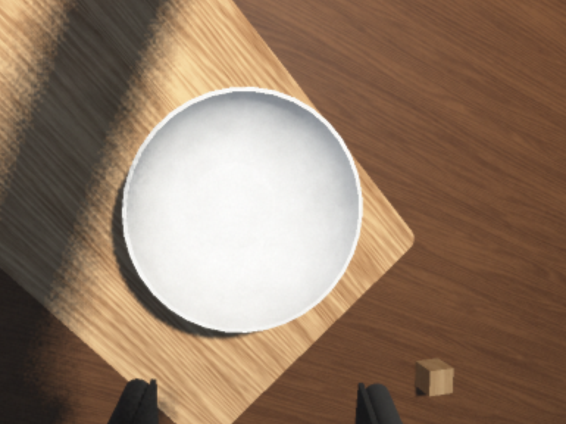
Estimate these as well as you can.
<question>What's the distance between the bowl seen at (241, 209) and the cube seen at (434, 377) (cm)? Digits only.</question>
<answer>25.8</answer>
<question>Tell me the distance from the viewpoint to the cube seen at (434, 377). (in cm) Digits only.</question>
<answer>49.7</answer>
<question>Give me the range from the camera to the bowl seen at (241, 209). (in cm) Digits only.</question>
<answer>44.5</answer>
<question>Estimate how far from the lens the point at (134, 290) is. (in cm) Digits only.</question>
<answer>42.8</answer>
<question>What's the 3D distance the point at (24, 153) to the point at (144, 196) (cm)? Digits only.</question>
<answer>10.4</answer>
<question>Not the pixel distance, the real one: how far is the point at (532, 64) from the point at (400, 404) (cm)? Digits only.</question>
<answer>37.5</answer>
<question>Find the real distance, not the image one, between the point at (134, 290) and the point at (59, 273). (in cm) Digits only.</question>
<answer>6.3</answer>
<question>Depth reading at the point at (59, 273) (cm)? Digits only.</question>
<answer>40.8</answer>
